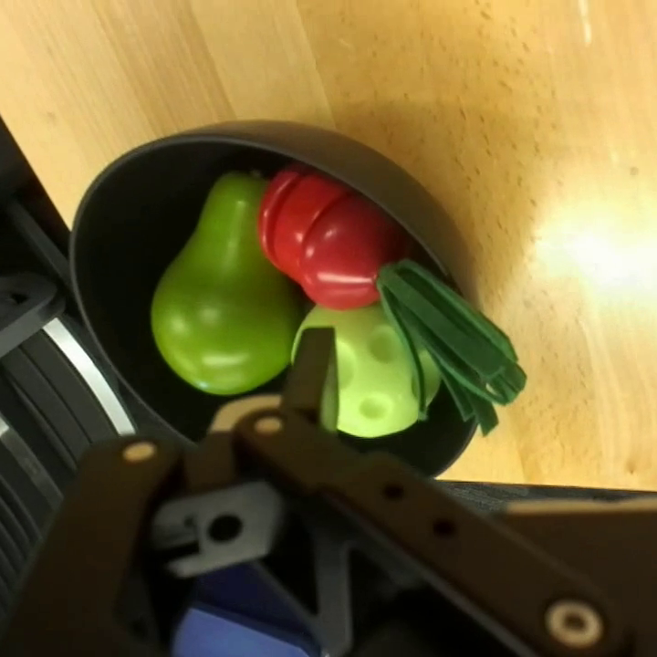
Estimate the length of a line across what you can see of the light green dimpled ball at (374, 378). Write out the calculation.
Physical size ≈ 5.3 cm
Edges: (353, 309), (392, 433)
Apparent size = √((392 - 353)² + (433 - 309)²) = 130 px
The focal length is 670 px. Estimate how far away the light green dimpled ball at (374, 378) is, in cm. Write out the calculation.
Distance = focal length · physical size / apparent size = 670 · 5.3 / 130 = 27.3 cm
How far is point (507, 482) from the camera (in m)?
0.363
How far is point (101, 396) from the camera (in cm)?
123.3
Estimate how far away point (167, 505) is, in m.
0.099
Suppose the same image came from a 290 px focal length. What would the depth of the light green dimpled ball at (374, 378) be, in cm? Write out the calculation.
Distance = focal length · physical size / apparent size = 290 · 5.3 / 130 = 11.8 cm
